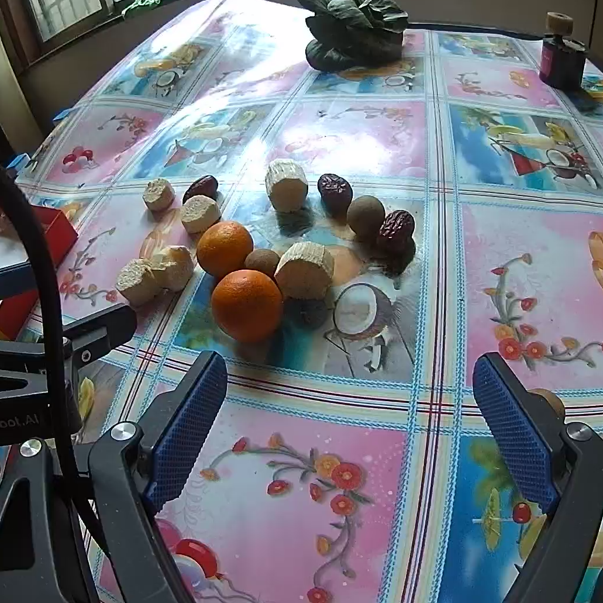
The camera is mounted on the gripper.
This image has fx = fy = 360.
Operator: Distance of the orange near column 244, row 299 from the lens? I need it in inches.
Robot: The depth is 6.2 in.
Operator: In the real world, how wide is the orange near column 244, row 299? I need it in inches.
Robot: 1.4 in or so.
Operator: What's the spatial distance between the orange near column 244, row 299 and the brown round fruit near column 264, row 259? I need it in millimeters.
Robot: About 34 mm, straight-line.
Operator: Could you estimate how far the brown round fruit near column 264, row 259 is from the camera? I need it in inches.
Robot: Its depth is about 7.3 in.
